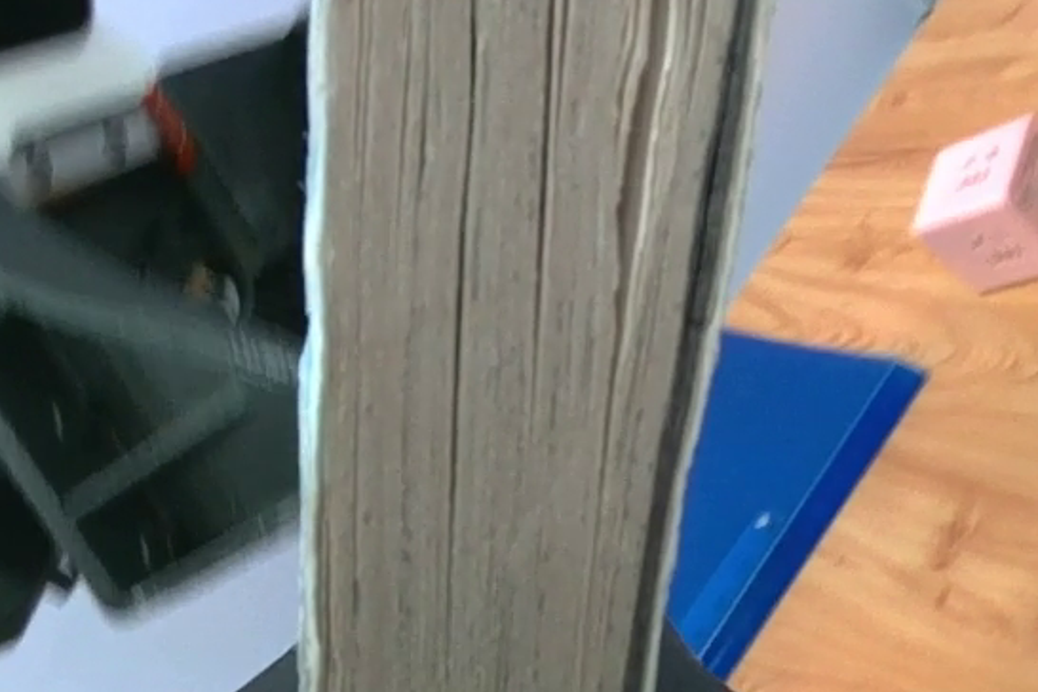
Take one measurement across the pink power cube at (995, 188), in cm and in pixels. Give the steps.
True size ≈ 7.8 cm
Endpoints: (975, 135), (1031, 278)
Apparent size = √((1031 - 975)² + (278 - 135)²) = 154 px
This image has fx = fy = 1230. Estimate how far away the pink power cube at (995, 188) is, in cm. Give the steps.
Depth = focal length × true size / apparent size = 1230 × 7.8 / 154 = 62.3 cm
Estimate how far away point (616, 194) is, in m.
0.063
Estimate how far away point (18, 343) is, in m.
0.233
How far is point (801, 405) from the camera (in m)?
0.714
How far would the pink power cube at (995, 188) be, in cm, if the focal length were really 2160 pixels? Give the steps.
Depth = focal length × true size / apparent size = 2160 × 7.8 / 154 = 109.4 cm
